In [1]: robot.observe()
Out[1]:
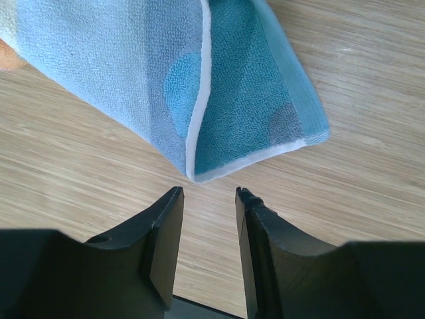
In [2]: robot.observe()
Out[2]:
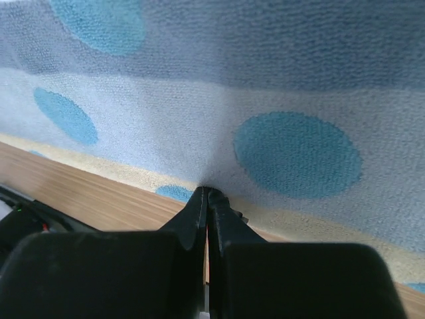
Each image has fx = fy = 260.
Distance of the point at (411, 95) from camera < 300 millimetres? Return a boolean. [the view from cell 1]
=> True
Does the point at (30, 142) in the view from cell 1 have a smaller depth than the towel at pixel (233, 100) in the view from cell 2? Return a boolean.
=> False
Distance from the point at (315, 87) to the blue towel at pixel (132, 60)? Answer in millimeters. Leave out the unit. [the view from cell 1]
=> 97
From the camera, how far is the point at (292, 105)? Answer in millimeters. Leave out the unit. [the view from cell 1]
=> 139
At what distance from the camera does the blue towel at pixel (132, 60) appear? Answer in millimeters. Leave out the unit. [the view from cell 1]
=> 129
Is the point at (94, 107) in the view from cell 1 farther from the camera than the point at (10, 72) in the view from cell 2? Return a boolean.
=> True
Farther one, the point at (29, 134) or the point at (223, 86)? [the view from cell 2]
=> point at (29, 134)
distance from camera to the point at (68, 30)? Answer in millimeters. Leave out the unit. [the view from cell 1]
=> 122
